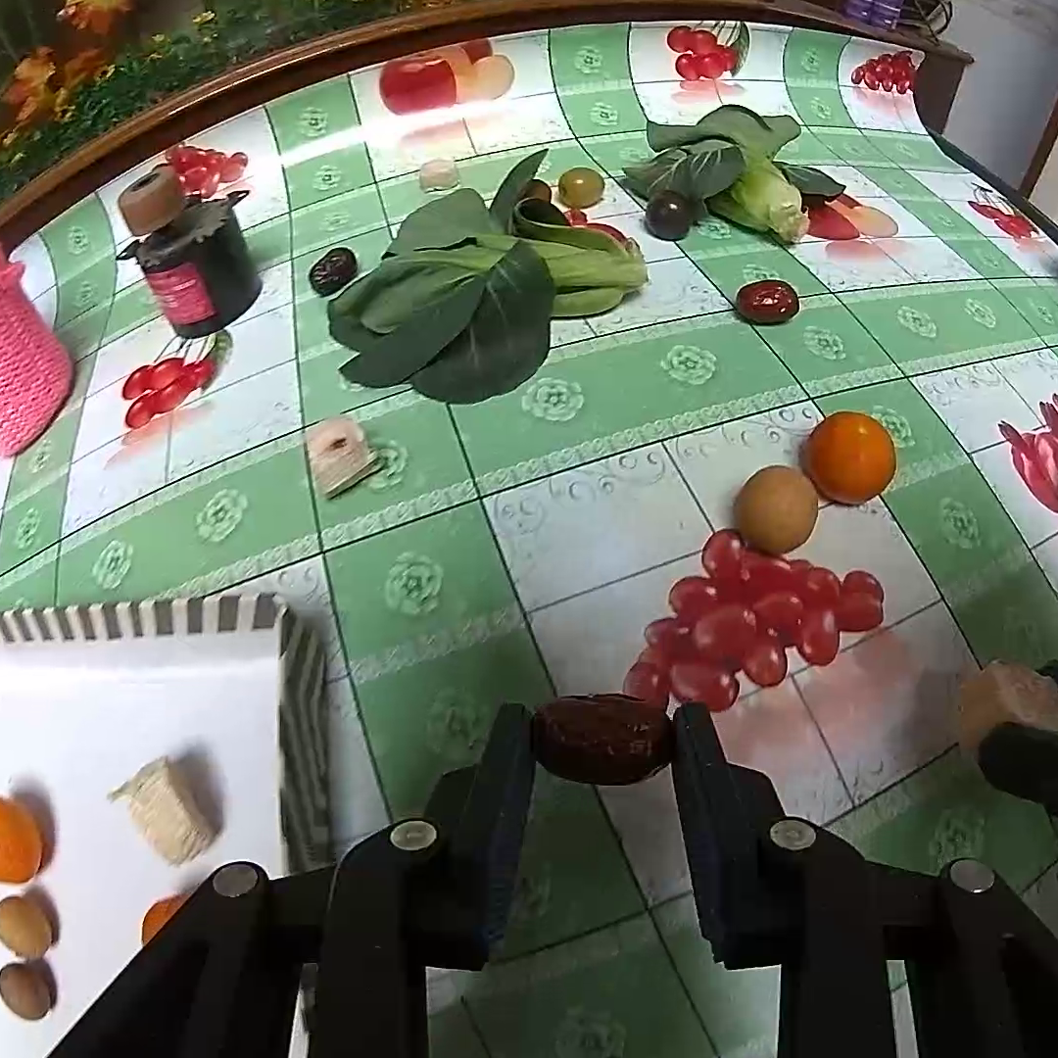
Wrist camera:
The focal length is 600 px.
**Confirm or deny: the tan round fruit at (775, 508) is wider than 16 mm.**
Yes.

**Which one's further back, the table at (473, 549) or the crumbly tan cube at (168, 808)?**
The table.

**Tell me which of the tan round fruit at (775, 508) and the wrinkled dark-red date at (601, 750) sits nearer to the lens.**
The wrinkled dark-red date.

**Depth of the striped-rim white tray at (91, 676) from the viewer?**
~160 mm.

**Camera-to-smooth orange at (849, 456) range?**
~188 mm.

